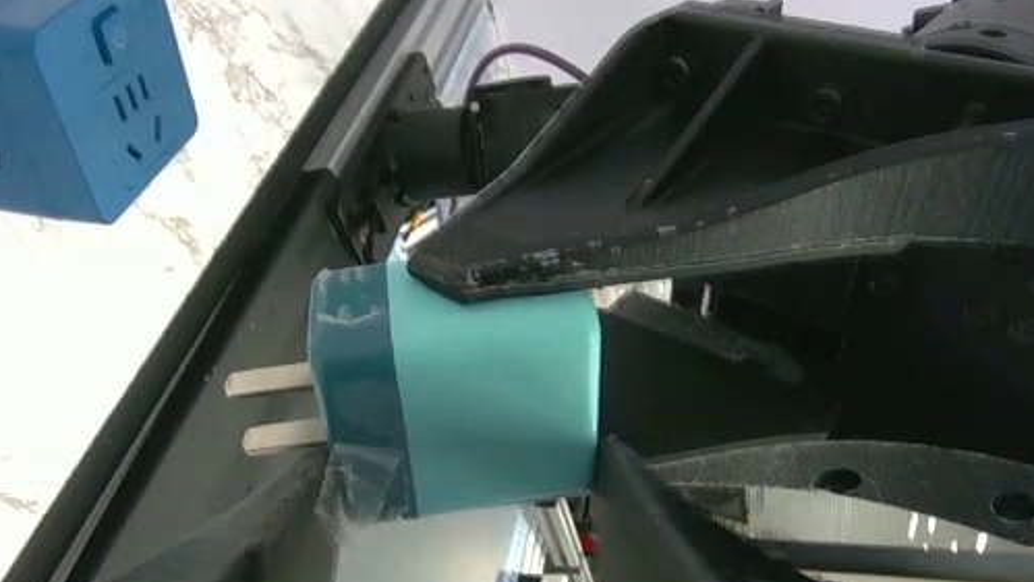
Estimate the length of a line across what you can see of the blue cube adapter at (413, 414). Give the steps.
Actual span: about 4.1 cm
Edge pixels: (413, 278), (413, 514)
Apparent span = 514 - 278 = 236 px
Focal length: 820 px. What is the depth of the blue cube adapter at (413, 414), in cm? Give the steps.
Distance = focal length * actual span / apparent span = 820 * 4.1 / 236 = 14.2 cm
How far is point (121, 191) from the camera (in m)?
0.237
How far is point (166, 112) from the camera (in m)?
0.251
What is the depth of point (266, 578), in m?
0.094
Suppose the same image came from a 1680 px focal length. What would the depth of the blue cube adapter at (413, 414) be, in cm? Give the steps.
Distance = focal length * actual span / apparent span = 1680 * 4.1 / 236 = 29.2 cm
